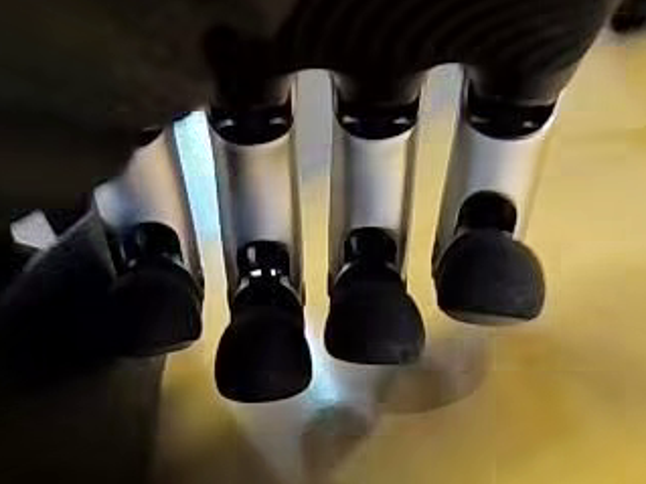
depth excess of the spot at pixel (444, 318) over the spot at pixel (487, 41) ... 7.5 cm
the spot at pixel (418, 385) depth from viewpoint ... 13.7 cm
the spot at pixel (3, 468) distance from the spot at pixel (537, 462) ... 7.8 cm
